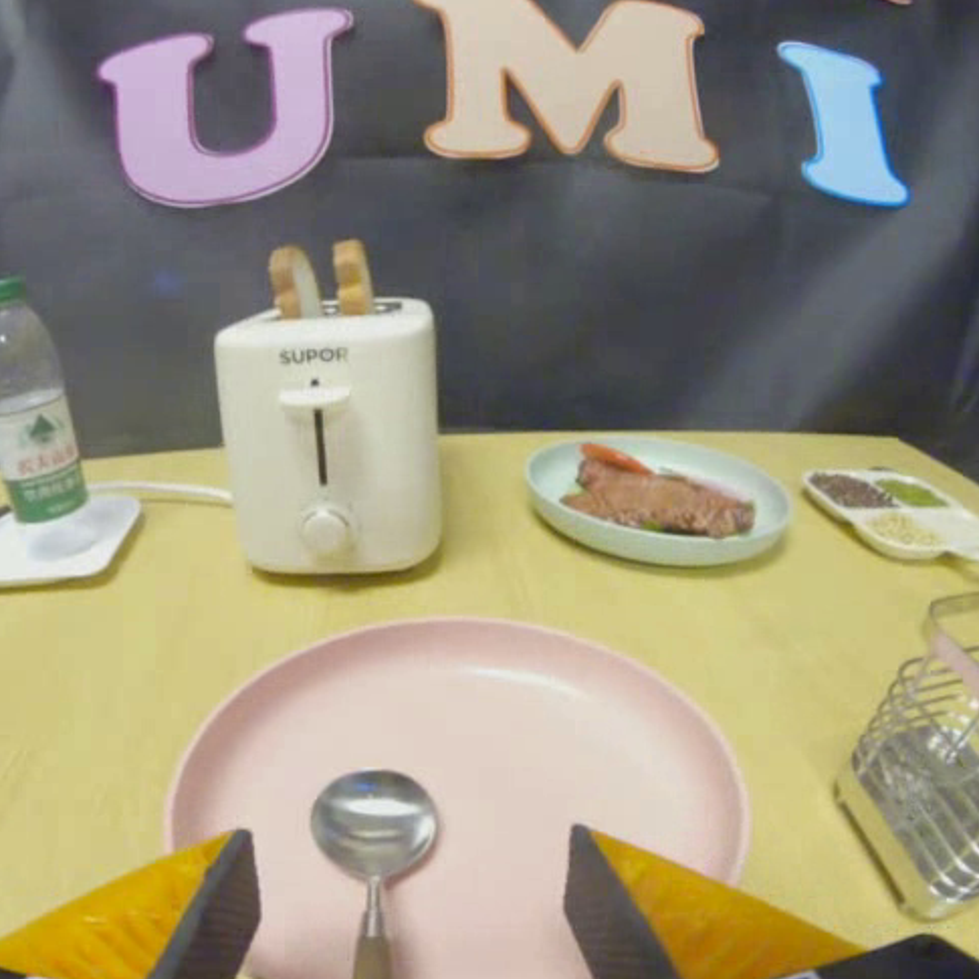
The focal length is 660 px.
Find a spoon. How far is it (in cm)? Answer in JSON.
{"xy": [374, 816], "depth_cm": 22.5}
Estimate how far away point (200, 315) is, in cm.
66.8
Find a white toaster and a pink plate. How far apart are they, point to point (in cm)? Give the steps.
White toaster: at (328, 378), depth: about 33.9 cm
Pink plate: at (552, 741), depth: about 27.1 cm
Offset across the image: about 23.1 cm
Depth offset = 33.9 - 27.1 = 6.8 cm
Distance = sqrt(offset across the image^2 + depth offset^2) = sqrt(23.1^2 + 6.8^2) = 24.1 cm
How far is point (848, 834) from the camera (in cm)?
21.2
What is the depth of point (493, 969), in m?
0.17
